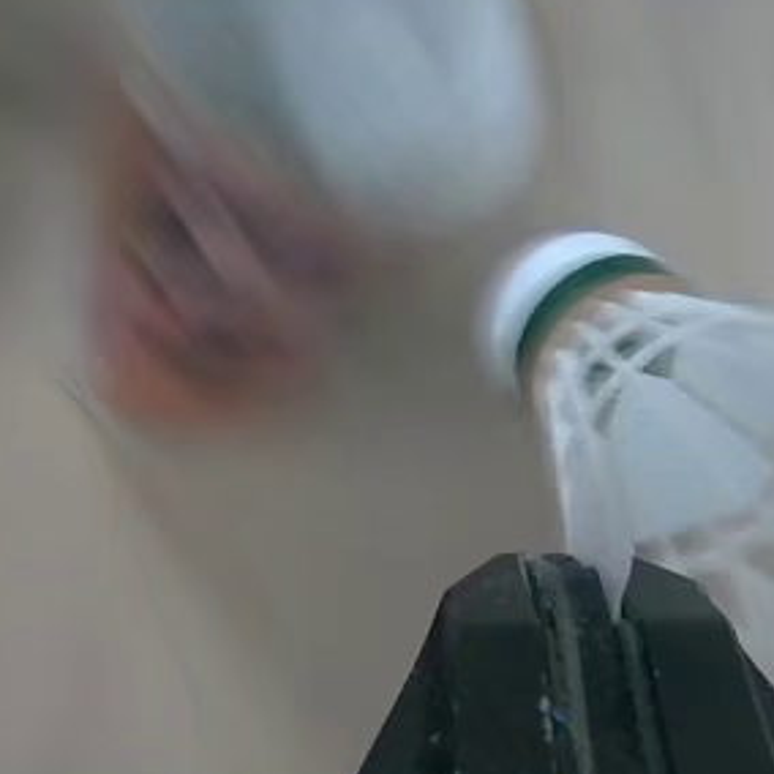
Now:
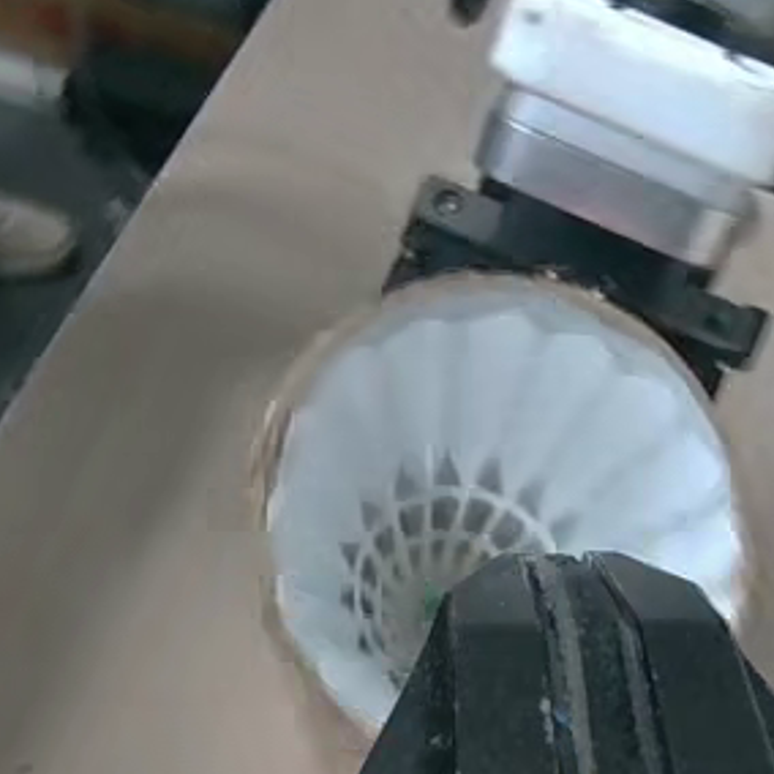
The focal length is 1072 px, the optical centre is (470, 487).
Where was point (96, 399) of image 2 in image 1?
out of view
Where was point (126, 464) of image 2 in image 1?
out of view
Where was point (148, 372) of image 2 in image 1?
out of view
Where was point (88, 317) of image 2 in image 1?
out of view
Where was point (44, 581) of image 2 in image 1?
out of view
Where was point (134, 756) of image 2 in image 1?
out of view
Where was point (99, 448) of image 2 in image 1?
out of view
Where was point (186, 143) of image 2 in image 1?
out of view
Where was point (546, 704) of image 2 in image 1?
on the gripper
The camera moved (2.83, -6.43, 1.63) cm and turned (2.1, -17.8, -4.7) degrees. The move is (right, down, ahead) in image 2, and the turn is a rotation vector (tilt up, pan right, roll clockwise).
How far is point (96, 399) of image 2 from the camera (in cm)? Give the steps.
Same point in image 1: out of view, so can't triangulate
Estimated depth ≈ 28.8 cm
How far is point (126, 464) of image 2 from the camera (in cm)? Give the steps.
Same point in image 1: out of view, so can't triangulate
Estimated depth ≈ 27.9 cm
